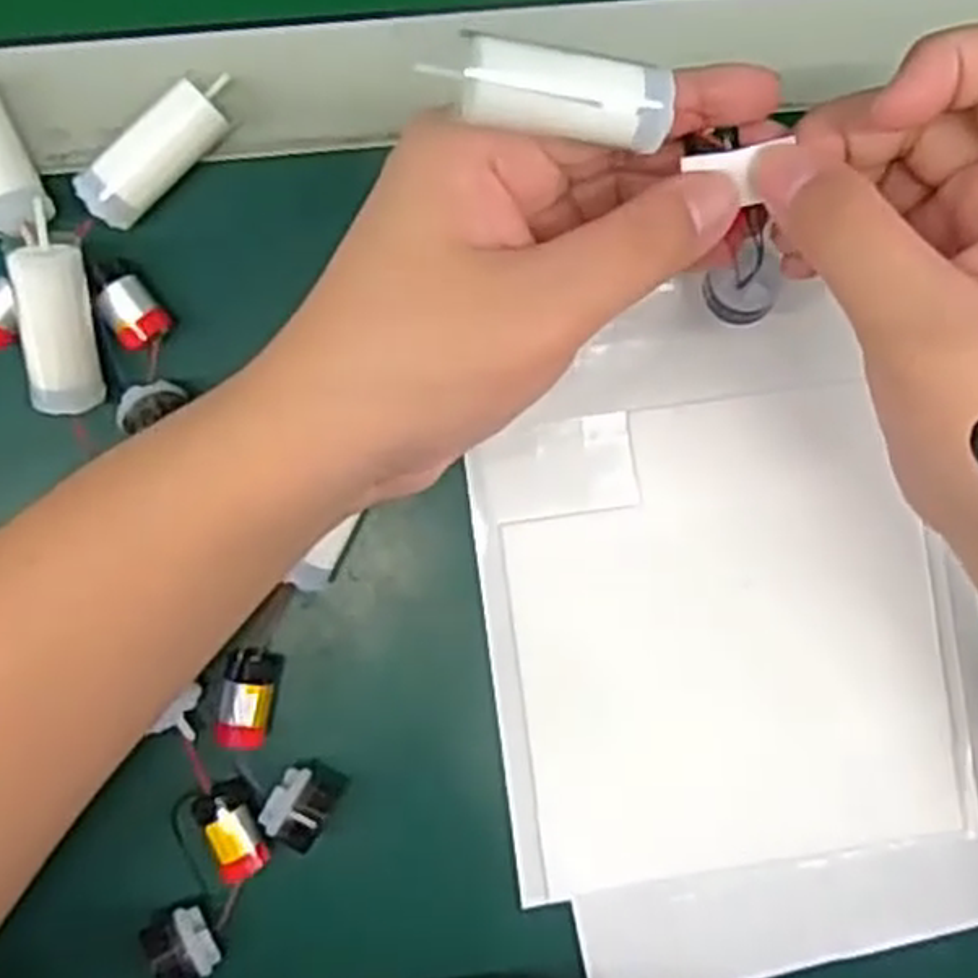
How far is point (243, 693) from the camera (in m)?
0.341
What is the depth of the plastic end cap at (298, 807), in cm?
34.8
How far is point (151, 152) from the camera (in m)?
0.343
